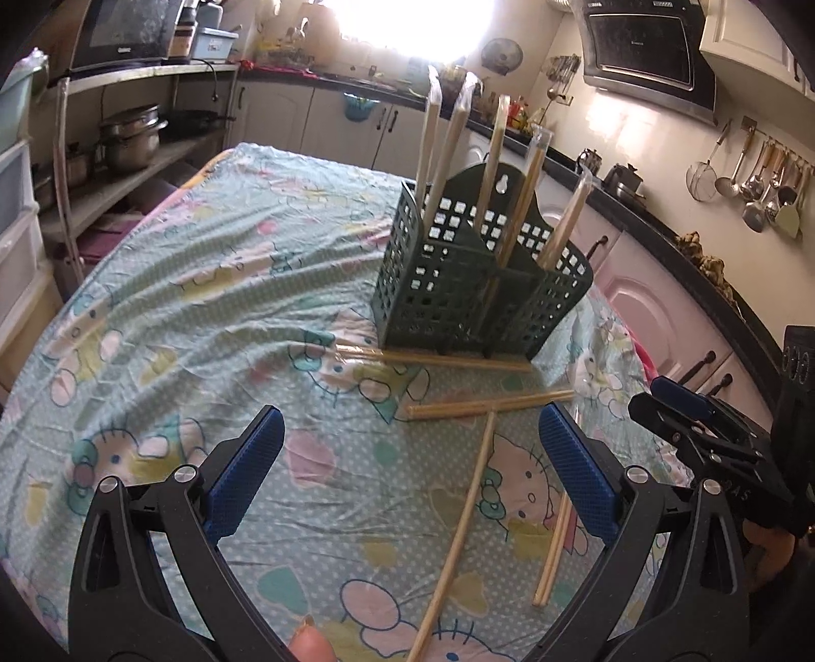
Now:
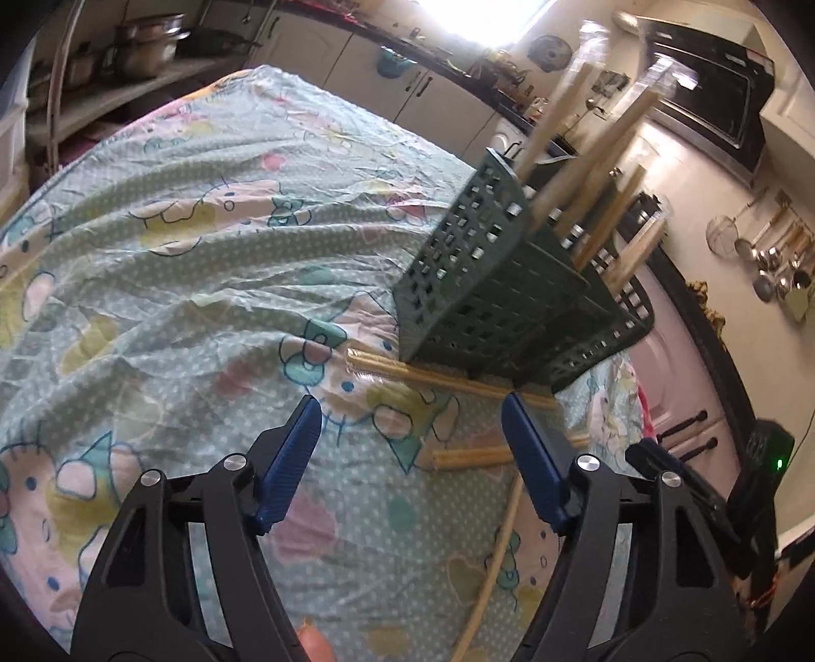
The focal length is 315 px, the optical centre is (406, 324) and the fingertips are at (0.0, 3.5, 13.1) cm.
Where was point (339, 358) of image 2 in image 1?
[330, 352]
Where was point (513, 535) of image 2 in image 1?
[491, 471]
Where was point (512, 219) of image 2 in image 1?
[413, 228]
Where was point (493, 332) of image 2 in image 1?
[441, 313]
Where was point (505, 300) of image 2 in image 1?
[434, 285]
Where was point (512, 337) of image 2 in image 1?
[457, 313]
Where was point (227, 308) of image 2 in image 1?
[250, 331]
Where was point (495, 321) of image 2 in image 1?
[436, 303]
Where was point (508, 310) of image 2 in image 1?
[440, 292]
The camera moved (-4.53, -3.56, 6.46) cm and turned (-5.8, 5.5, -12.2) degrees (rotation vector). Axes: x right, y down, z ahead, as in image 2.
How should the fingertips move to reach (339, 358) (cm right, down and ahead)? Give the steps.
Match in image 1: (330, 352)
Lens distortion: small
With the camera's turn undone = (330, 352) rotated by (5.8, -5.5, 12.2) degrees = (297, 300)
Disparity in y = 300 − 358 = -58 px
Pixels from centre = 300 − 324 = -24 px
Depth = (focal length × move down − pixels from centre × move ahead) / disparity = (315 × (-3.56) − (-24) × 6.46) / (-58) = (-1121.4 − (-155.04)) / (-58) = -966.36 / (-58) = 16.7 cm
Right of the camera = (x − centre x) × depth / focal length = (339 − 406) × 16.7 / 315 = -3.6 cm
Down from the camera = (y − centre y) × depth / focal length = (358 − 324) × 16.7 / 315 = 1.8 cm
Offset = (right, down, depth) − fingertips = (-3.6, 1.8, 16.7) − (0.0, 3.5, 13.1) = (-3.6, -1.7, 3.6) cm
Is that point where the fingertips would close? no
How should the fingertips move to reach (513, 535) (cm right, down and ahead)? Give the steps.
Match in image 1: (491, 471)
Lens distortion: too large to triangulate
Estimated depth ≈ 15.4 cm
Right of the camera ≈ 6.6 cm
Down from the camera ≈ 13.1 cm
Offset = (right, down, depth) − fingertips = (6.6, 13.1, 15.4) − (0.0, 3.5, 13.1) = (6.6, 9.6, 2.3) cm
Is that point where the fingertips would close? no
